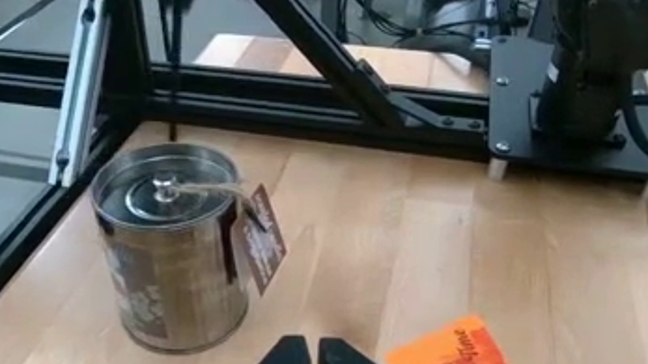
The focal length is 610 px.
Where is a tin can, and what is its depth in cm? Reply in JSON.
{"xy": [161, 206], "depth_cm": 29.5}
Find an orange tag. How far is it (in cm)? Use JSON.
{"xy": [452, 359], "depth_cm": 20.3}
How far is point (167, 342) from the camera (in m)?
0.33
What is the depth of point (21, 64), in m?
0.59
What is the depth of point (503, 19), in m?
2.13
